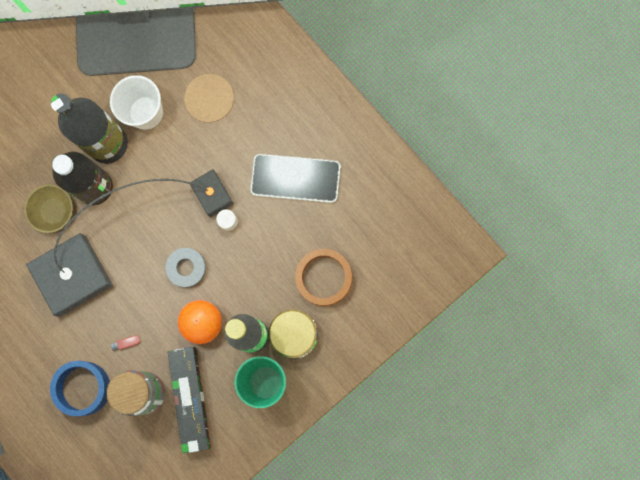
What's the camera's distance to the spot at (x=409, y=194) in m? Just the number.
2.08
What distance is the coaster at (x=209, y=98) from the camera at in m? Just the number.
2.12
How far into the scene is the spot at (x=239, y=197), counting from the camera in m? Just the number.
2.10
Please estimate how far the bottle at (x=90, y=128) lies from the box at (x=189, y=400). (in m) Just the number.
0.50
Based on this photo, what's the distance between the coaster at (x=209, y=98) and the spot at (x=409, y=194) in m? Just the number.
0.40
